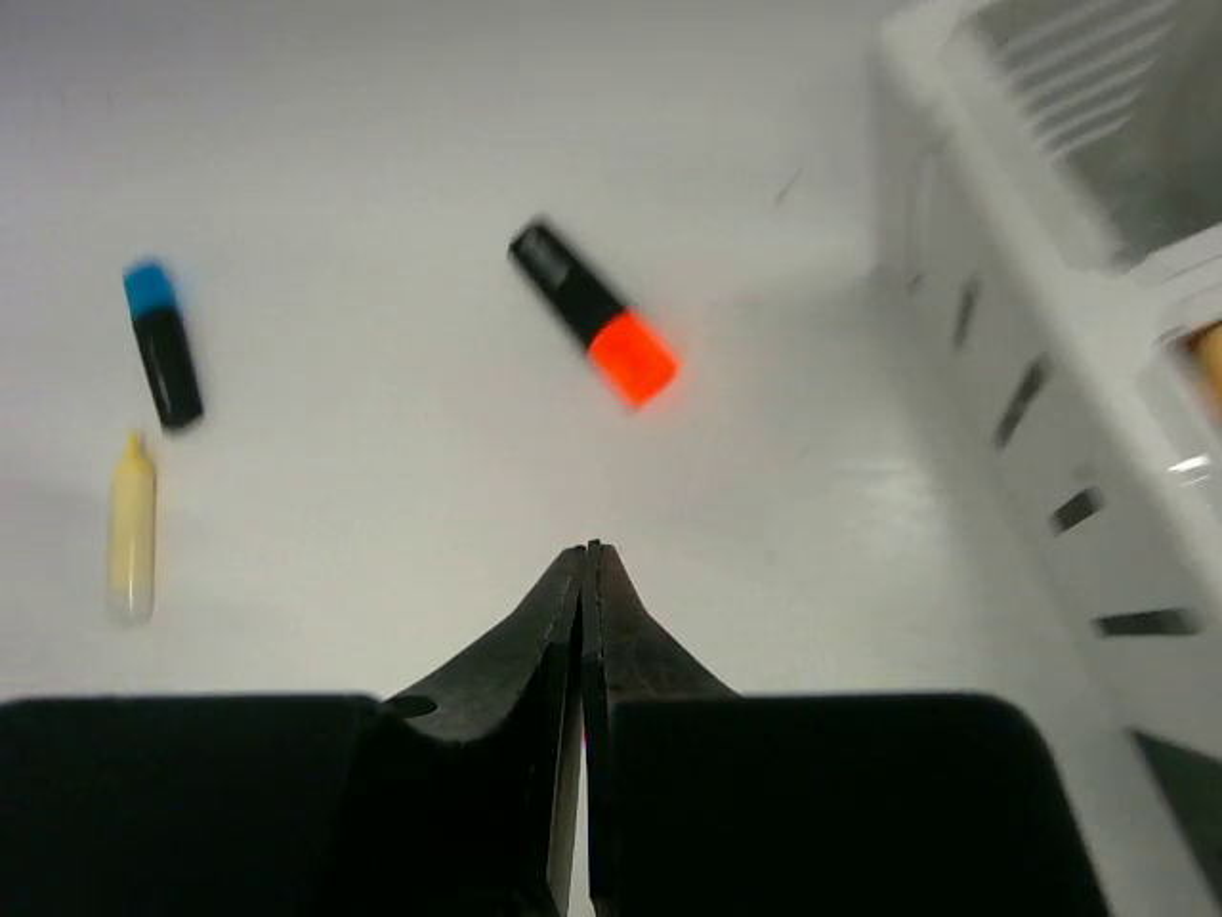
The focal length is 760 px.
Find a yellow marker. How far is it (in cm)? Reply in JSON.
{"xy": [134, 488], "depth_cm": 39.8}
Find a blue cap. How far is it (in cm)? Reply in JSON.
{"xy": [146, 281], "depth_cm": 42.4}
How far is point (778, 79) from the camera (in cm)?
34.5
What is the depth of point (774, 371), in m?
0.31
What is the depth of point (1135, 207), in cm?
26.1
